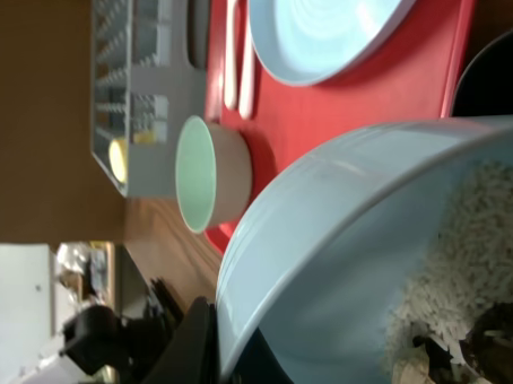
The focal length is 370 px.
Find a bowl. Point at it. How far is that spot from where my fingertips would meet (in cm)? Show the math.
Where the fingertips would meet: pixel (217, 313), depth: about 9.5 cm
Bowl: pixel (219, 190), depth: about 33.2 cm
Ahead = object depth - fingertip depth = 33.2 - 9.5 = 23.7 cm
Right of the fingertips: about 0.2 cm
Down from the fingertips: about -2.5 cm
Straight-line distance = sqrt(ahead^2 + right^2 + down^2) = sqrt(23.7^2 + 0.2^2 + (-2.5)^2) = 23.8 cm
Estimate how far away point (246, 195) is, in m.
0.35
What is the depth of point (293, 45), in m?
0.29
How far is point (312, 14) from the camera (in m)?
0.27
